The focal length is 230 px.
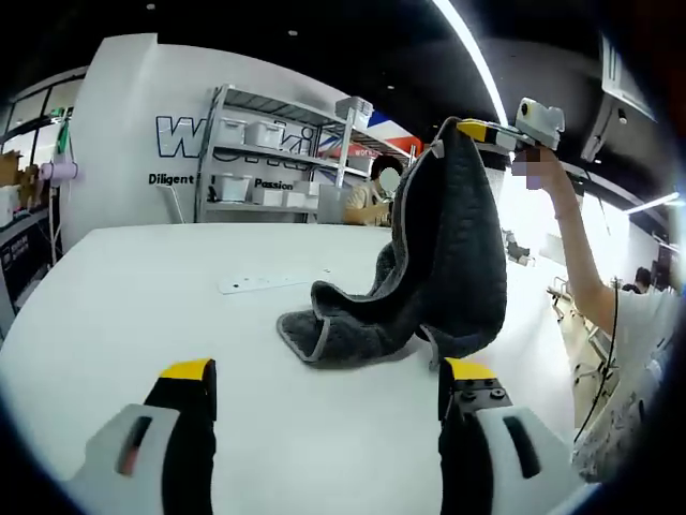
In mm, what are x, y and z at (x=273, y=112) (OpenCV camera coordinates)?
(-729, -1694, 2136)

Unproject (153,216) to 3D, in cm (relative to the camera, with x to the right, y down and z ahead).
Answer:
(-201.7, -47.9, 185.7)

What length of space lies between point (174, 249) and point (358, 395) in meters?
0.572

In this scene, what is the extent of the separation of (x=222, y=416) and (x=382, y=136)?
4191 millimetres

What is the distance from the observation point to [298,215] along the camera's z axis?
2.817m

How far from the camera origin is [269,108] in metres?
2.023

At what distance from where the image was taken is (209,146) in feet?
5.120

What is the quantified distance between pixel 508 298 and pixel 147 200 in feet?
9.716

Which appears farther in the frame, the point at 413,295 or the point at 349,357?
the point at 413,295

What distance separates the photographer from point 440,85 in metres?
2.284

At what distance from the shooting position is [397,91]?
2.750 meters

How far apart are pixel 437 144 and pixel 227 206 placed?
2.030m

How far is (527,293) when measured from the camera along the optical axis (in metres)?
0.645

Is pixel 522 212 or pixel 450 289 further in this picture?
pixel 522 212

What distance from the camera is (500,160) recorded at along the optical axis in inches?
156.46

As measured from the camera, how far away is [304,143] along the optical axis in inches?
104.32

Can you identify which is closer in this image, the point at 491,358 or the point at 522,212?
the point at 491,358

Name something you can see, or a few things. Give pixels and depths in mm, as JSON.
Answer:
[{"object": "white table", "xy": [161, 311], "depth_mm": 253}, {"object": "white power strip", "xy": [268, 283], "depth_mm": 425}, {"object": "dark grey towel", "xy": [450, 246], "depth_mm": 266}]
